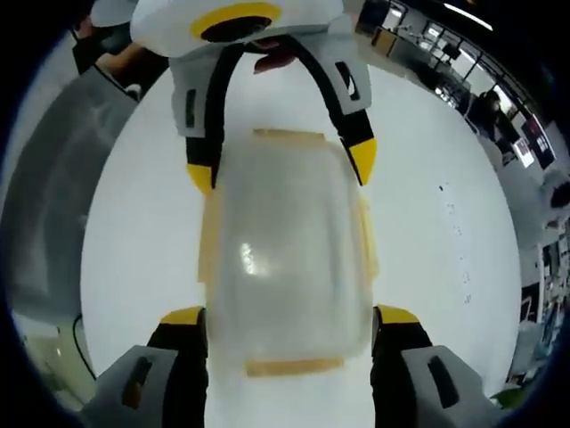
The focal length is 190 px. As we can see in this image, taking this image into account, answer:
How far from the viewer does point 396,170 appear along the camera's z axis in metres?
0.253

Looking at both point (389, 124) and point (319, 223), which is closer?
point (319, 223)

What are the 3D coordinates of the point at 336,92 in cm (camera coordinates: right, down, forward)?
(2.7, -7.0, 8.5)

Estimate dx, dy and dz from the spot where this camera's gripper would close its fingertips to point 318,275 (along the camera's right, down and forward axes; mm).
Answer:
(16, -5, 32)

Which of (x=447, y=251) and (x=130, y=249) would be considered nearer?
(x=130, y=249)

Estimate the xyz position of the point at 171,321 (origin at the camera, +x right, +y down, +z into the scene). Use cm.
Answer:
(-6.1, 5.4, 7.5)

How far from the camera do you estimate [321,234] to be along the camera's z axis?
172 millimetres

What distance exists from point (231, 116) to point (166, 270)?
23.1cm

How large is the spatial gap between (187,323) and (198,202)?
146 mm

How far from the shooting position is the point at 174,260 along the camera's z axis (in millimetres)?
167

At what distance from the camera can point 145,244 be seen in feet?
0.548

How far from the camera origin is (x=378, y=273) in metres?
0.191

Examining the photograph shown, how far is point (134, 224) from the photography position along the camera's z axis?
17.2 cm

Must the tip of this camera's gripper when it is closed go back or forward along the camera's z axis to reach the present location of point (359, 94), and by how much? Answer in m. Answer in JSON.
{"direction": "back", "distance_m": 0.042}

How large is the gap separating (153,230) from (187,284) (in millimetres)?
75

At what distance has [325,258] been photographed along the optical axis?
165 millimetres

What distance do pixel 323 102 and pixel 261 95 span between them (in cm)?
11.2

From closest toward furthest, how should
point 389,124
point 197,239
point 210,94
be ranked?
point 210,94
point 197,239
point 389,124

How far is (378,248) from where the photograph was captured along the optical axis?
0.202m

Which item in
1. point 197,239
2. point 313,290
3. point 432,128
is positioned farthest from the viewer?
point 432,128

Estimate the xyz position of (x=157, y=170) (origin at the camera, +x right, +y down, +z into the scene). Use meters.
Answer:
(-0.173, -0.064, 0.200)

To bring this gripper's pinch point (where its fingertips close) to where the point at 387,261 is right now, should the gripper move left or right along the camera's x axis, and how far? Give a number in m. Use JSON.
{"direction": "right", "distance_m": 0.108}

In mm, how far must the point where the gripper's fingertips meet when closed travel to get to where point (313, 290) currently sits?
33

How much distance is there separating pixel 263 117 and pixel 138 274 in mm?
269

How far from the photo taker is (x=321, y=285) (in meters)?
0.158

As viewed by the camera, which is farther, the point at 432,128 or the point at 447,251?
the point at 432,128

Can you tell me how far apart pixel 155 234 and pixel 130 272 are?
57 millimetres
